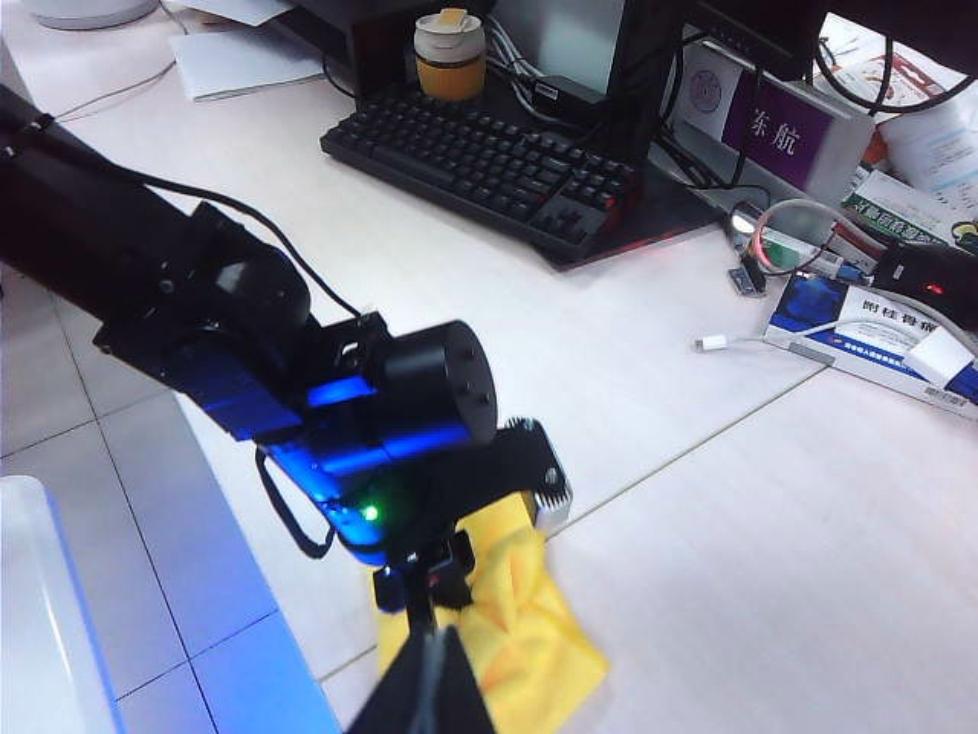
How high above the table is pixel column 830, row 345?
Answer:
1.9 cm
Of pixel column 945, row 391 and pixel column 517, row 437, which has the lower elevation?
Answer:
pixel column 945, row 391
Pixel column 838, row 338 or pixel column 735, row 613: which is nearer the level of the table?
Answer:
pixel column 735, row 613
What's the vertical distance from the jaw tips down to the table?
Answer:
36.1 cm
